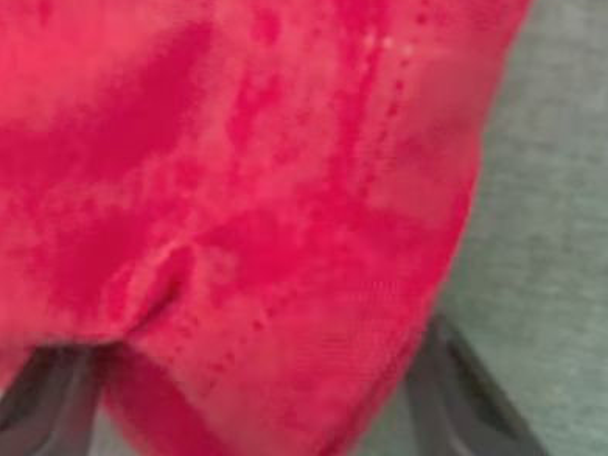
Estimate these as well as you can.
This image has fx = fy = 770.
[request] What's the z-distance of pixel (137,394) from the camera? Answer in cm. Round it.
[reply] The depth is 10 cm.
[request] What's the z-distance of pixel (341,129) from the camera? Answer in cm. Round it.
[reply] The depth is 9 cm.
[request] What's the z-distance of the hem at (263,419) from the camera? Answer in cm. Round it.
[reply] The depth is 9 cm.
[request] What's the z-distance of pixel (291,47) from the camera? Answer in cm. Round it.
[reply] The depth is 9 cm.
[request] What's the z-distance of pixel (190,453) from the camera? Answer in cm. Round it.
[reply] The depth is 9 cm.
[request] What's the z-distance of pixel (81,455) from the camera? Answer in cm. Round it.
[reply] The depth is 9 cm.
